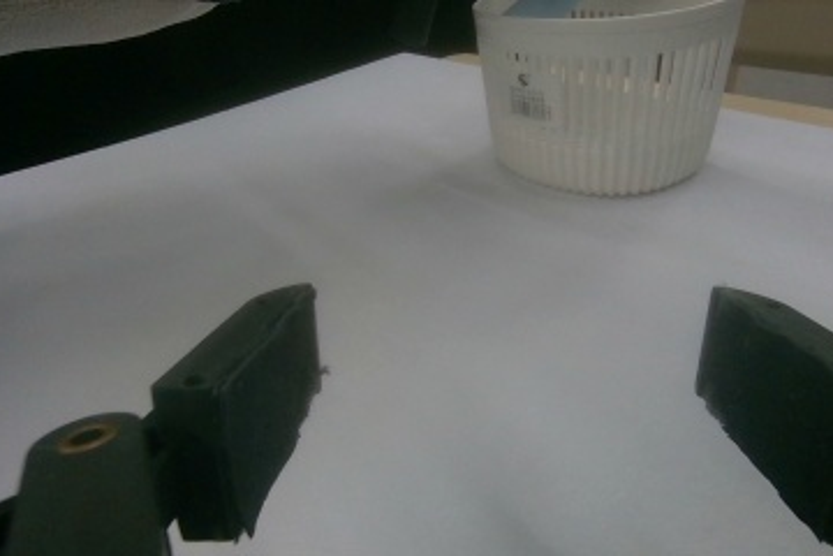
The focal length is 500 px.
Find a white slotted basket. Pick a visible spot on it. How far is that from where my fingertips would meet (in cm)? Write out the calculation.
Where the fingertips would meet: at (501, 306), depth ≈ 11.2 cm
White slotted basket: at (605, 77), depth ≈ 26.7 cm
Ahead = object depth − fingertip depth = 26.7 − 11.2 = 15.5 cm
Right of the fingertips ≈ 6.7 cm
Down from the fingertips ≈ -11.3 cm
Straight-line distance = √(ahead² + right² + down²) = √(15.5² + 6.7² + (-11.3)²) = 20.3 cm
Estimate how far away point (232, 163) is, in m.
0.42
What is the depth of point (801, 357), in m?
0.07
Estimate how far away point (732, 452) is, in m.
0.17
